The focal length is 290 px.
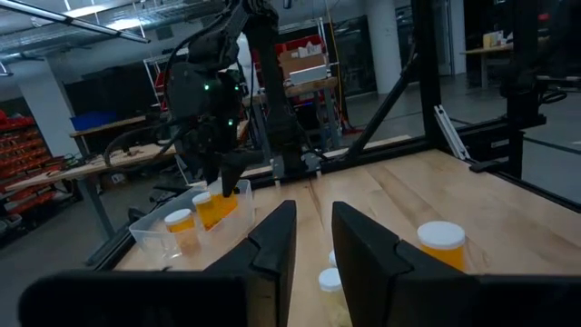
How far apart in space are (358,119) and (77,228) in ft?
11.82

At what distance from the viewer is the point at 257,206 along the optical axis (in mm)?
640

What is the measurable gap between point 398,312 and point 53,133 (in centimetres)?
598.3

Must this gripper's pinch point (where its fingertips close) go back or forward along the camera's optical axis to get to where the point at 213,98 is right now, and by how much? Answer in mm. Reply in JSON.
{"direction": "forward", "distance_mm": 334}

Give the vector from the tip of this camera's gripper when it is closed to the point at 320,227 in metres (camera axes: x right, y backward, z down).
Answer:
(0.037, -0.387, 0.085)

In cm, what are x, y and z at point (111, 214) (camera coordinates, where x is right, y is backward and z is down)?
(-199.6, -320.8, 53.6)

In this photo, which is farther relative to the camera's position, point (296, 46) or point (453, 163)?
point (296, 46)

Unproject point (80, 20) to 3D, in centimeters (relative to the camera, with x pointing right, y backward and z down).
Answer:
(-279.1, -382.0, -191.3)

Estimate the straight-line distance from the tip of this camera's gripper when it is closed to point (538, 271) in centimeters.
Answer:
33.8

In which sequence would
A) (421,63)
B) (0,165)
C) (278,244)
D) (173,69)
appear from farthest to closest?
(0,165) → (421,63) → (173,69) → (278,244)

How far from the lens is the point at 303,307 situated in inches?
13.17

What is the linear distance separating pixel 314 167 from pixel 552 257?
19.20 inches

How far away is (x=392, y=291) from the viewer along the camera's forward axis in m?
0.06

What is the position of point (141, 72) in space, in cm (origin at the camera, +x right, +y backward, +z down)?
(-224.6, -432.5, -139.0)

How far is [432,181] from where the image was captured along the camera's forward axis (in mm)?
569

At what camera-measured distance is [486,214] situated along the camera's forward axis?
42.8 cm

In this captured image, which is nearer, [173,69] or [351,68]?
[173,69]

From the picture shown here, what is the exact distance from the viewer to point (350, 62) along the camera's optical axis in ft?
15.76

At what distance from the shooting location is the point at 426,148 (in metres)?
0.74

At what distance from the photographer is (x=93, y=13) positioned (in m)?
4.10

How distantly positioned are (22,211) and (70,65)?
7.836ft

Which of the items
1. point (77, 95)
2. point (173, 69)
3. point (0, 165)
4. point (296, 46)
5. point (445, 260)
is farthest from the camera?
point (77, 95)

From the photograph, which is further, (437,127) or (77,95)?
(77,95)

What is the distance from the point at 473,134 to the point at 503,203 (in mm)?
333

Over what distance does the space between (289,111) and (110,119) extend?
3.66 metres

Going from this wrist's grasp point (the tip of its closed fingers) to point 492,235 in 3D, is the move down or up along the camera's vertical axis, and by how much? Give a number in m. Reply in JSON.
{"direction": "down", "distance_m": 0.072}

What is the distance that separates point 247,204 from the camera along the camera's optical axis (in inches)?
22.20
